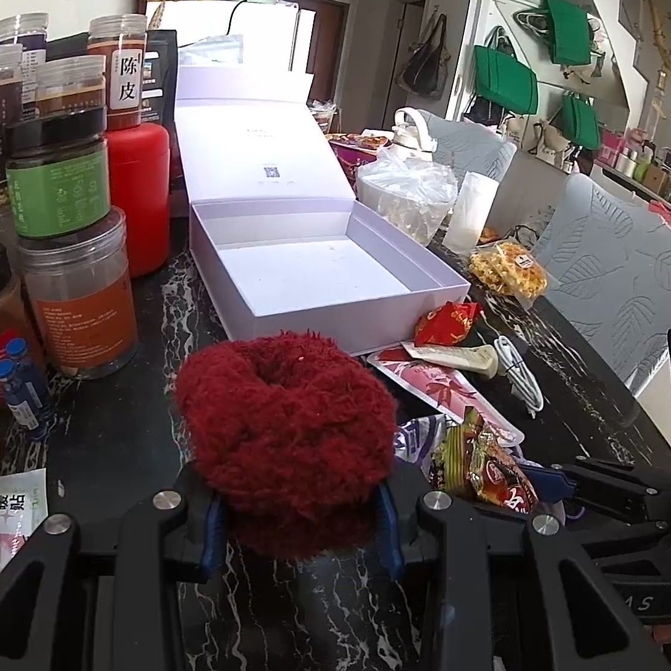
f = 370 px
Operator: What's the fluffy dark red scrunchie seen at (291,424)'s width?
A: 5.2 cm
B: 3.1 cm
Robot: A
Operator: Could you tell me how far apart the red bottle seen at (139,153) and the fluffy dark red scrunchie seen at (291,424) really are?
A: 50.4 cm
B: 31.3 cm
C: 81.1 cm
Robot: B
